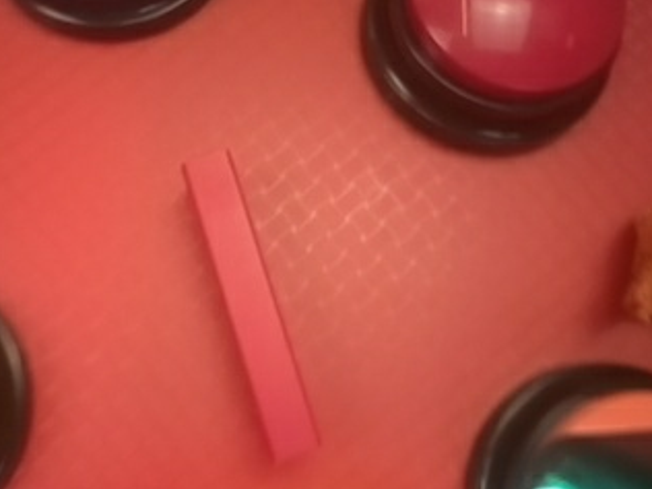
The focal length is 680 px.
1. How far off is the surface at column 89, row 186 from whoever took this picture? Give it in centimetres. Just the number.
25.1
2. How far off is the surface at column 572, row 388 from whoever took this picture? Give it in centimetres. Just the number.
23.8
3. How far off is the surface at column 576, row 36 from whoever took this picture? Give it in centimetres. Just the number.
24.3
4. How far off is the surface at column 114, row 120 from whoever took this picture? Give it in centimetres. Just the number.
25.8
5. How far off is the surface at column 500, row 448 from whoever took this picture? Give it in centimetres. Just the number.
23.5
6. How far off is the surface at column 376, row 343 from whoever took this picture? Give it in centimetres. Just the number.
25.1
